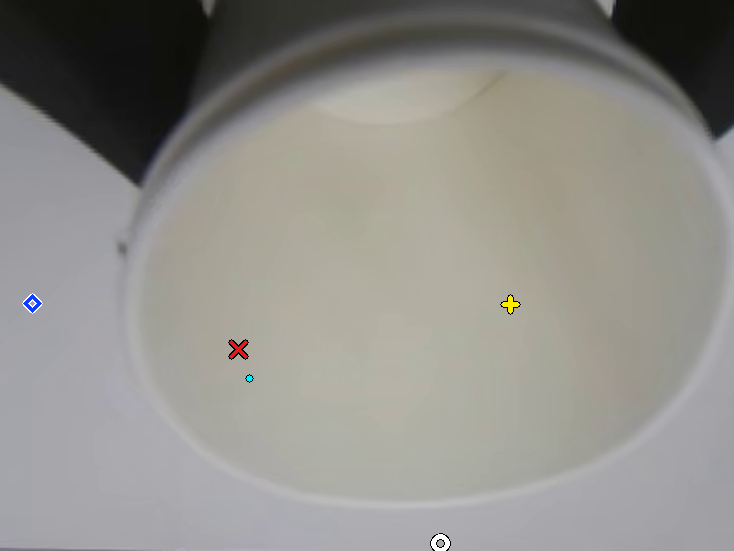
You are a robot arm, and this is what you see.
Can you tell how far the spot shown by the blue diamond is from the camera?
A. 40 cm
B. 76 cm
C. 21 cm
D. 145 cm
C.

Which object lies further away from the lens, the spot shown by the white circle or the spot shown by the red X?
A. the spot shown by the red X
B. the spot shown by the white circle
B.

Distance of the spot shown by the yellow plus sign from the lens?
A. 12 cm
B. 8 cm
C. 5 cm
A.

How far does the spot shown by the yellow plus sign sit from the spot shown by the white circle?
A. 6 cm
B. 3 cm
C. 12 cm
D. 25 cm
D.

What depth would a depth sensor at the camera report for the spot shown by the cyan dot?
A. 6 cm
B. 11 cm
B.

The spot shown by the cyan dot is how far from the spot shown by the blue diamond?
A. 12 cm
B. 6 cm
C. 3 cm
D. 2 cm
A.

